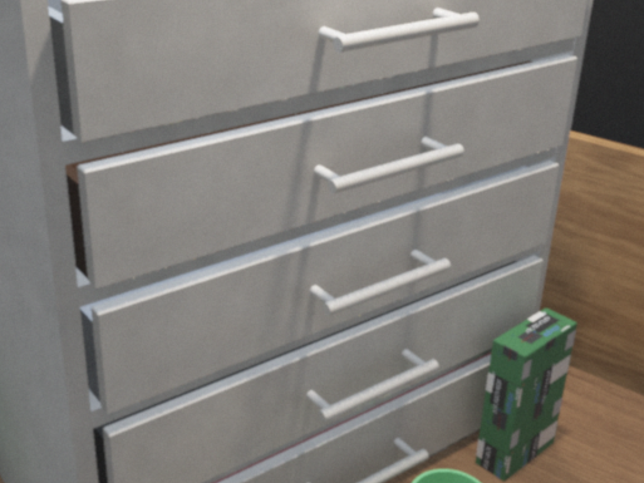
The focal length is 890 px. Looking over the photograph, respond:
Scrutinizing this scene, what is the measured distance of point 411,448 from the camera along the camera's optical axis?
883 mm

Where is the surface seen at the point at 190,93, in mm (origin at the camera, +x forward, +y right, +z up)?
(586, -87, 98)

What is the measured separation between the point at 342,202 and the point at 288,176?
65mm

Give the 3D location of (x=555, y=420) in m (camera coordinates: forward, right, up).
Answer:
(0.976, 0.253, -0.195)

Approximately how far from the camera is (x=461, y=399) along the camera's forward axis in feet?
3.08

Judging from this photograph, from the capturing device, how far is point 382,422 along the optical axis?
0.87 meters

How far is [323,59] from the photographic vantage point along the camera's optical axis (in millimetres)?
644

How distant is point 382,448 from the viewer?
0.89m

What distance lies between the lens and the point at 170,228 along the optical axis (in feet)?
2.04

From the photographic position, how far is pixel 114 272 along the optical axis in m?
0.61

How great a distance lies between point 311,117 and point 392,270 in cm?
18.4

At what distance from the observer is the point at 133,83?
55.8cm
